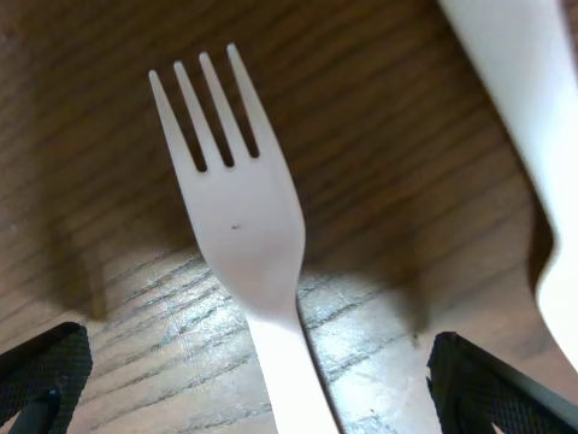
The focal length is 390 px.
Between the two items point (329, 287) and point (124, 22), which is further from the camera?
point (329, 287)

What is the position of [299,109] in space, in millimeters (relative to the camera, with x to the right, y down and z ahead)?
(2, -24, 88)

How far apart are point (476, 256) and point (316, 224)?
0.133ft

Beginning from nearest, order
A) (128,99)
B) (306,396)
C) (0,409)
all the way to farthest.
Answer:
(0,409) → (128,99) → (306,396)

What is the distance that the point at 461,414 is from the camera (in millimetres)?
86

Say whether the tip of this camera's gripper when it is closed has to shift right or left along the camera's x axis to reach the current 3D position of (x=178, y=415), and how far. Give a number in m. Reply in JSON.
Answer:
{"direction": "left", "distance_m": 0.024}

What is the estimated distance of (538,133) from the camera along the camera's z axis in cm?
8.9

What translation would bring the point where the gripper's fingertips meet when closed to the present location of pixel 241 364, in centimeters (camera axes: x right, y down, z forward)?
(-0.5, 0.6, 1.3)

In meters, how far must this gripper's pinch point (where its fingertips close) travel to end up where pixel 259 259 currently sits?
0.024

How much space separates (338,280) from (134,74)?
0.226 feet

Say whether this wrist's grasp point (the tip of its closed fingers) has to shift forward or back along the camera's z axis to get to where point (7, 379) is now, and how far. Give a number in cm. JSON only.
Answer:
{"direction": "back", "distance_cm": 2.9}

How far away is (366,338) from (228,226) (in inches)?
1.89

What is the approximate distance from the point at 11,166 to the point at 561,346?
14.5 centimetres

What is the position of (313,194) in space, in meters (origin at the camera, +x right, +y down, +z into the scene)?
(0.006, -0.005, 0.094)

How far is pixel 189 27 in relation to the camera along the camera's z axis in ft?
0.266

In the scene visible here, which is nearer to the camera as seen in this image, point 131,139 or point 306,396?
point 131,139

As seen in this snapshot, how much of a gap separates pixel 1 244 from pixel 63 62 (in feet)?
0.161

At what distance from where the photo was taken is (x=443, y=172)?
0.093 metres

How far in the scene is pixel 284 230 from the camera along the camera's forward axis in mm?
95

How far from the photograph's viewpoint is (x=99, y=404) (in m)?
0.110

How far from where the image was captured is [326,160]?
9.1cm

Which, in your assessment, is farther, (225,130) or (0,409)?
(225,130)

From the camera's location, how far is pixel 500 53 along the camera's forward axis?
0.277 ft

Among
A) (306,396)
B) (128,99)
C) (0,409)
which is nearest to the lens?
(0,409)

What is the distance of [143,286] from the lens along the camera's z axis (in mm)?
99

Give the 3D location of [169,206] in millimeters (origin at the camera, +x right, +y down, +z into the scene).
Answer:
(-29, -3, 93)

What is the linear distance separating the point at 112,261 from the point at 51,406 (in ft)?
0.114
